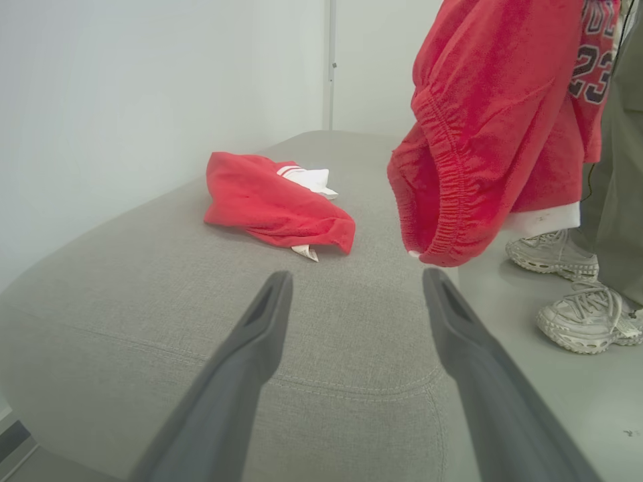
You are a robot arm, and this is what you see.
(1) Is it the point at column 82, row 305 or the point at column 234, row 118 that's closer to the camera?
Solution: point at column 82, row 305
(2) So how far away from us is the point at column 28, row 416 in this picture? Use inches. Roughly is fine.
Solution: 16
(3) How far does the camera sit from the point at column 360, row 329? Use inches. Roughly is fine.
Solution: 12
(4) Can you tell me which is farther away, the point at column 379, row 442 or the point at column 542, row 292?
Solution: point at column 542, row 292
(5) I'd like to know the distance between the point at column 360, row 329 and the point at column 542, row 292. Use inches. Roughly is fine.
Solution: 34
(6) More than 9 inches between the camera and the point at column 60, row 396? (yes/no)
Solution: Yes.
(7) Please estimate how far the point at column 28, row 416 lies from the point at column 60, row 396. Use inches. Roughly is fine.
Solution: 4
